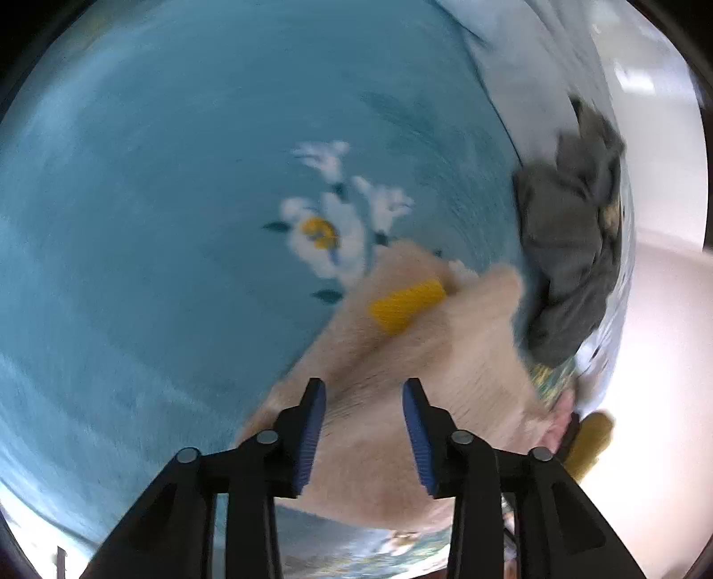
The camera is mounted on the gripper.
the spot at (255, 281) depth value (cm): 15.5
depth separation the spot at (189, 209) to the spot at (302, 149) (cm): 2.8
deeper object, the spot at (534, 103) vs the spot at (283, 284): spot at (534, 103)
